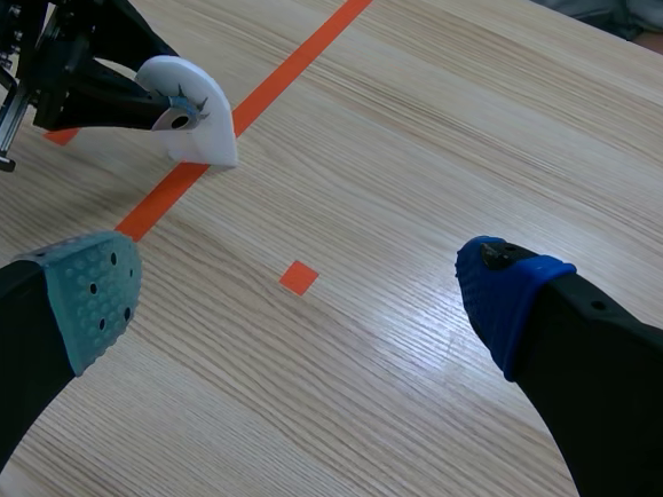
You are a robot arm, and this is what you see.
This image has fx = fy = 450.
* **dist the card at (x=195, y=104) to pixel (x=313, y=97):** 121 mm
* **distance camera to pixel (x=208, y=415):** 262 mm
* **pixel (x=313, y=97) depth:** 378 mm
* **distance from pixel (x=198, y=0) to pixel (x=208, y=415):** 378 mm
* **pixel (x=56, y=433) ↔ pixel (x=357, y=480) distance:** 171 mm
